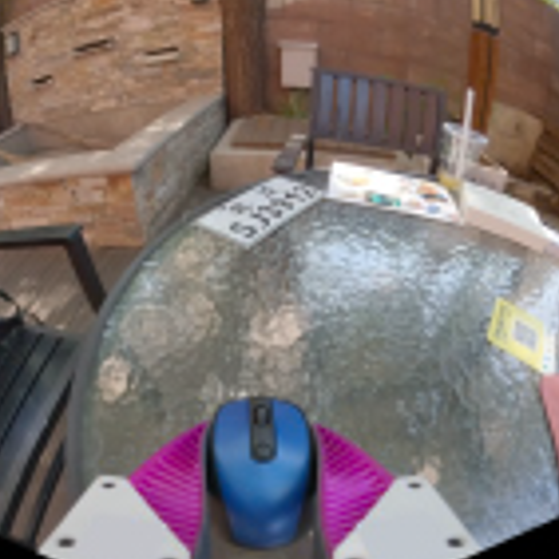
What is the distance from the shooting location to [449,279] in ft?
1.156

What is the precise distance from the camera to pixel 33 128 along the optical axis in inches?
114.74

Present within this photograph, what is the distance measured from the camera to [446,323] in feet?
0.987

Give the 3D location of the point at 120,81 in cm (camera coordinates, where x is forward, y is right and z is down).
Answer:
(267.5, -147.8, -194.3)

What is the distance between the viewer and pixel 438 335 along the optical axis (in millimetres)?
289

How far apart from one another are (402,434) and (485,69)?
2322mm

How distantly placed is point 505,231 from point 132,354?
1.681 feet

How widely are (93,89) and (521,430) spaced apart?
3808 mm

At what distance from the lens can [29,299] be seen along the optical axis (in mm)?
1357

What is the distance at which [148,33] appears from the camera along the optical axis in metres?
2.378

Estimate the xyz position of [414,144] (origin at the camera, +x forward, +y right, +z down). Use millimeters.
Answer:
(1083, 474, -474)

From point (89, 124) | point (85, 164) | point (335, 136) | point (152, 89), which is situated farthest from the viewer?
point (89, 124)

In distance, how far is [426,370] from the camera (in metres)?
0.259

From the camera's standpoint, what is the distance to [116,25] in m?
2.284

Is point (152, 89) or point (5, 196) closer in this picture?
point (5, 196)

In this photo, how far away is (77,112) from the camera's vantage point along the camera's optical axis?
284.7 cm

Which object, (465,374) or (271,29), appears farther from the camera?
(271,29)

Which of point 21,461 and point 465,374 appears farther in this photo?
point 21,461

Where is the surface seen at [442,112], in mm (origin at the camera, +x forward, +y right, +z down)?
(1006, 570, -583)

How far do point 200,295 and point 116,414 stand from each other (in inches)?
5.34

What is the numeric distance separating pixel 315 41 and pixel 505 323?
3.215 metres

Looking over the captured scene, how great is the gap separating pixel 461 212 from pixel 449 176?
0.121 m

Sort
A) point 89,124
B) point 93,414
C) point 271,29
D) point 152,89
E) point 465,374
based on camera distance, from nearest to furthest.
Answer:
point 93,414 < point 465,374 < point 271,29 < point 152,89 < point 89,124
